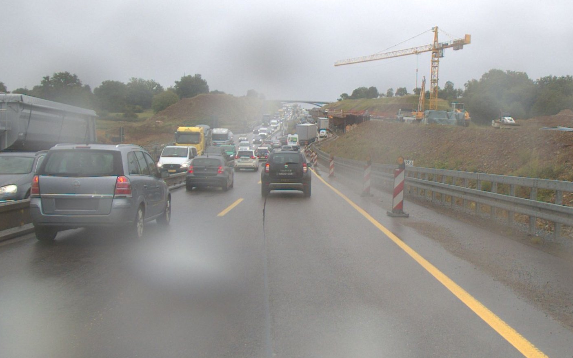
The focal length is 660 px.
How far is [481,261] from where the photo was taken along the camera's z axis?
32.1 ft

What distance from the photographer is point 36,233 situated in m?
10.5

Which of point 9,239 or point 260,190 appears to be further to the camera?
point 260,190

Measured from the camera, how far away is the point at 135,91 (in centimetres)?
1033

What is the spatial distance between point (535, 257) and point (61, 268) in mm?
7266

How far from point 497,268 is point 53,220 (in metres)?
6.61

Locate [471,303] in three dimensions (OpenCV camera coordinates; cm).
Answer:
(193, 124, 686)

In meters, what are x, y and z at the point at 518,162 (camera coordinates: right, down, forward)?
(12.16, -0.83, 34.16)

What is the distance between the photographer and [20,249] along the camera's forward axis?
33.8 ft

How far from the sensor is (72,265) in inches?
401

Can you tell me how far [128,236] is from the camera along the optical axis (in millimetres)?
10383

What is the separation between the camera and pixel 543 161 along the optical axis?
3154 centimetres

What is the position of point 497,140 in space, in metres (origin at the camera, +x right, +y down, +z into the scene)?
(13.74, -2.40, 42.37)

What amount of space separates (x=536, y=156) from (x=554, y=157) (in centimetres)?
216

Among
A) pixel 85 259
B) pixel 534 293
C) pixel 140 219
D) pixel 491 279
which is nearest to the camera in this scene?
pixel 534 293

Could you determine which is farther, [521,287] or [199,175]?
[199,175]

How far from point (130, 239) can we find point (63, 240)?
3.33 ft

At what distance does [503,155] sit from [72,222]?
31.4 meters

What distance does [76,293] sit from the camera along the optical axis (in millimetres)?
10198

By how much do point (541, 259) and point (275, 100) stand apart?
13978 mm

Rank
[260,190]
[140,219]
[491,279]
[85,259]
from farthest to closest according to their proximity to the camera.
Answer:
1. [260,190]
2. [140,219]
3. [85,259]
4. [491,279]

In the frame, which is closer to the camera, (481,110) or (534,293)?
(534,293)

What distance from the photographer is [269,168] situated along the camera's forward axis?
23.2m
